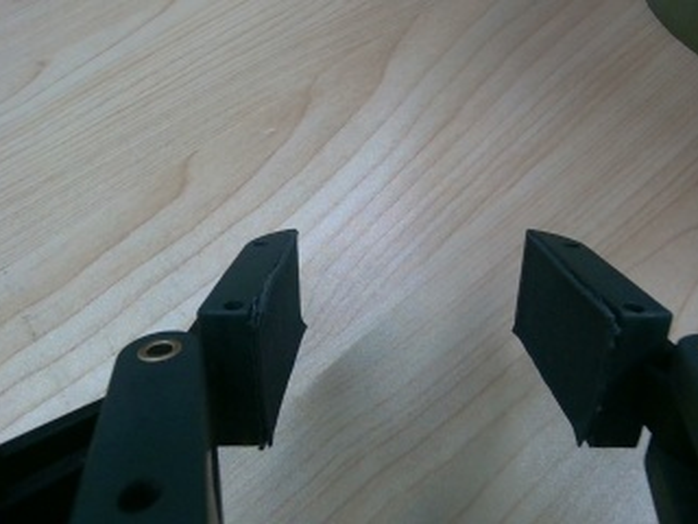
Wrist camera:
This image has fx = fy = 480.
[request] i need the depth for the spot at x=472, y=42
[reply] Close to 18.0 centimeters.
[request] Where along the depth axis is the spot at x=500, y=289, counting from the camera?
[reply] Approximately 12.5 centimeters.
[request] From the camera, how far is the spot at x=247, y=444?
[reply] Looks like 8.0 centimeters.
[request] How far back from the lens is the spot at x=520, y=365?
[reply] Depth: 11.4 centimeters.
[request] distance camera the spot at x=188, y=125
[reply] I'd say 17.3 centimeters.
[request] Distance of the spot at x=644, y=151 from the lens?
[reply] Somewhere near 14.4 centimeters.
